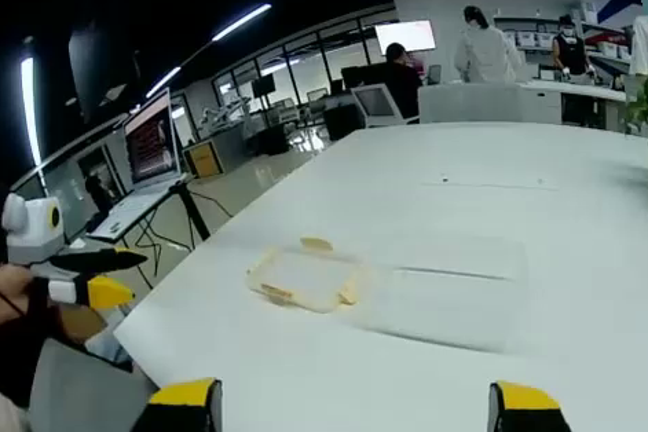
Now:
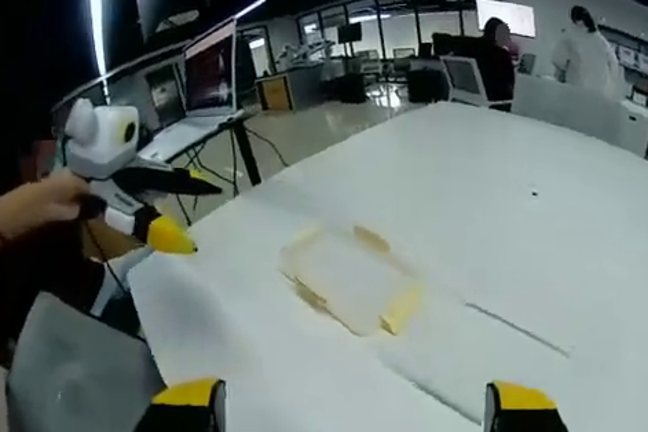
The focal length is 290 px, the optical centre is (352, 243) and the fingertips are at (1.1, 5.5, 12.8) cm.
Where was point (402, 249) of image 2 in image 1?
[344, 246]
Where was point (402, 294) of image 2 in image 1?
[353, 275]
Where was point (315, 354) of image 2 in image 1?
[292, 335]
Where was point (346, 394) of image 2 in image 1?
[325, 355]
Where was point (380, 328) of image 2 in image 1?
[340, 303]
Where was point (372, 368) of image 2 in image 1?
[340, 332]
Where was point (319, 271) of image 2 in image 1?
[281, 278]
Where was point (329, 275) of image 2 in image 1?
[289, 279]
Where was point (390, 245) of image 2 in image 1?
[332, 245]
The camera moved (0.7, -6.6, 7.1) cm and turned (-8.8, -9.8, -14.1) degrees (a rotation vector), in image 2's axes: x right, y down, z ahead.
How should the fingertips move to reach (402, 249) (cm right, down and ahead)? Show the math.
Same point in image 1: (344, 246)
Lens distortion: small
Corrected for the turn = (344, 246) rotated by (8.8, 9.8, 14.1) degrees = (399, 205)
Disparity in y = 205 - 249 = -44 px
Pixels from centre = 205 - 243 = -38 px
Depth = (focal length · move down - pixels from centre · move ahead) / disparity = (290 · (-6.6) - (-38) · 7.1) / (-44) = (-1914 - (-269.8)) / (-44) = -1644.2 / (-44) = 37.4 cm
Right of the camera = (x - centre x) · depth / focal length = (402 - 352) · 37.4 / 290 = 6.4 cm
Down from the camera = (y - centre y) · depth / focal length = (249 - 243) · 37.4 / 290 = 0.8 cm
From the fingertips = (right, down, depth) - fingertips = (6.4, 0.8, 37.4) - (1.1, 5.5, 12.8) = (5.3, -4.7, 24.6) cm
Between the fingers? no
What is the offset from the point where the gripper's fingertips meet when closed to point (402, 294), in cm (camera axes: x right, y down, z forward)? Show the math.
Same point in image 1: (353, 275)
Lens distortion: small
Corrected for the turn = (353, 275) rotated by (8.8, 9.8, 14.1) degrees = (400, 236)
Disparity in y = 236 - 294 = -58 px
Pixels from centre = 236 - 243 = -7 px
Depth = (focal length · move down - pixels from centre · move ahead) / disparity = (290 · (-6.6) - (-7) · 7.1) / (-58) = (-1914 - (-49.7)) / (-58) = -1864.3 / (-58) = 32.1 cm
Right of the camera ≈ 5.7 cm
Down from the camera ≈ 5.8 cm
From the fingertips = (right, down, depth) - fingertips = (5.7, 5.8, 32.1) - (1.1, 5.5, 12.8) = (4.6, 0.3, 19.3) cm
Between the fingers? no
